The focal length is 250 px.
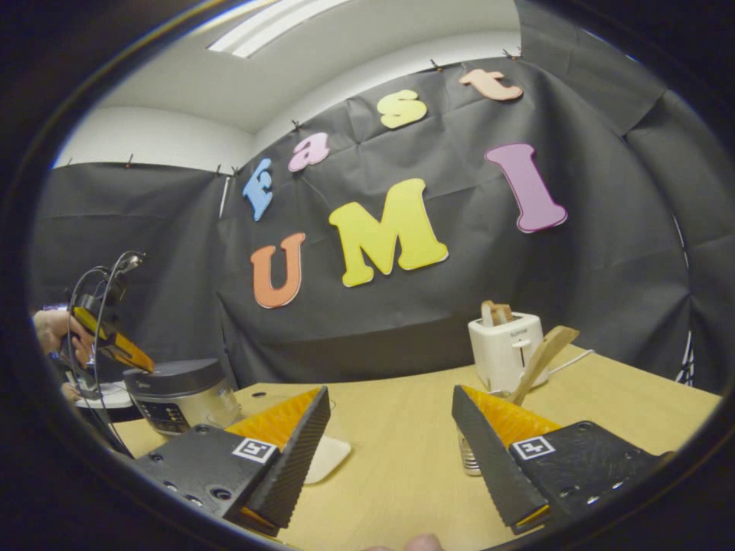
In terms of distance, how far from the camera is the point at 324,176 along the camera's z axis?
95.7 centimetres

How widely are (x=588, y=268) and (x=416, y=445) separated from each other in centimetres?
65.7

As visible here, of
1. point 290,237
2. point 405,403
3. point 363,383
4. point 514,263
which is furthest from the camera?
point 290,237

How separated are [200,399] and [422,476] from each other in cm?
39.0

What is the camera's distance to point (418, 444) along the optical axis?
0.306 metres

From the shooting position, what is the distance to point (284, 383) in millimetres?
957

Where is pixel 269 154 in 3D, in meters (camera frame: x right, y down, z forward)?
(-0.559, -0.779, 1.195)

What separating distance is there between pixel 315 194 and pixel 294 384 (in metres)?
0.853

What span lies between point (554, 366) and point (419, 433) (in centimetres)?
36.1

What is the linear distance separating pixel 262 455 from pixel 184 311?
1.206m

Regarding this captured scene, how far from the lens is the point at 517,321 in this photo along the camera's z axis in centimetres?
43.7

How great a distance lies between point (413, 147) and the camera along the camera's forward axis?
30.96 inches

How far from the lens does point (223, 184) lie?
127.0 cm

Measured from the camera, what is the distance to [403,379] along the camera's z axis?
69.6 centimetres

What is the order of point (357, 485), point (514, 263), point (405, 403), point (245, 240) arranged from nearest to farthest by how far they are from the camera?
point (357, 485)
point (405, 403)
point (514, 263)
point (245, 240)

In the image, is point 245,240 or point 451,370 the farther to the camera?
point 245,240

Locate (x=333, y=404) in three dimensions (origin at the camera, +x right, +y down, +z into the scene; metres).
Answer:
(-0.097, 0.385, 0.586)

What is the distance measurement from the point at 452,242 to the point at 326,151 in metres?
0.735

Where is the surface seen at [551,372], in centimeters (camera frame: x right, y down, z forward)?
(39.6, 22.8, 39.7)

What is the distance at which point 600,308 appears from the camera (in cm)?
47.3

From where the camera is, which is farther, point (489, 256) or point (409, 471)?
point (489, 256)

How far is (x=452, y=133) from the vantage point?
71.4cm
